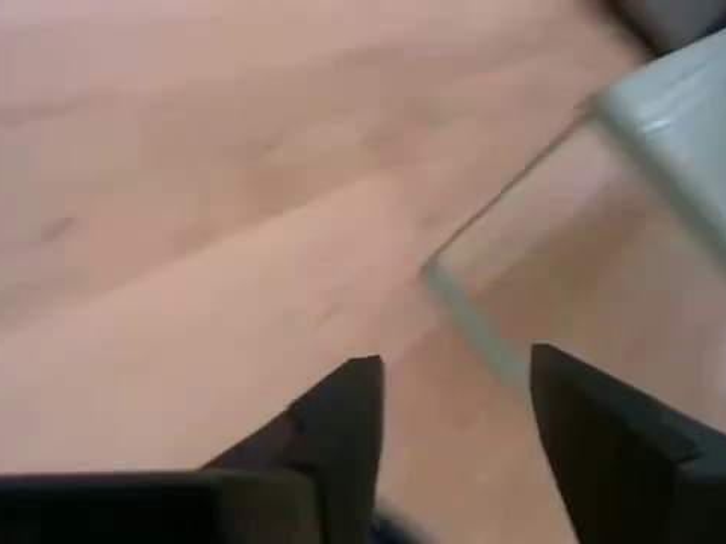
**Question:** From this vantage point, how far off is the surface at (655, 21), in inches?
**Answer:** Roughly 25.9 inches from the viewpoint.

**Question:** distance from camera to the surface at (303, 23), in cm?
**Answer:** Maybe 34.3 centimetres.

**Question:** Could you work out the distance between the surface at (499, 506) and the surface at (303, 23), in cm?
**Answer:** Around 32.4 centimetres, point to point.

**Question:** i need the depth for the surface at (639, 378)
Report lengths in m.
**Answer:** The depth is 0.310 metres.

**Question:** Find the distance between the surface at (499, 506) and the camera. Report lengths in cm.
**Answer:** It's about 22.3 centimetres away.

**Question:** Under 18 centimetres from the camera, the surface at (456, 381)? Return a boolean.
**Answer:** false

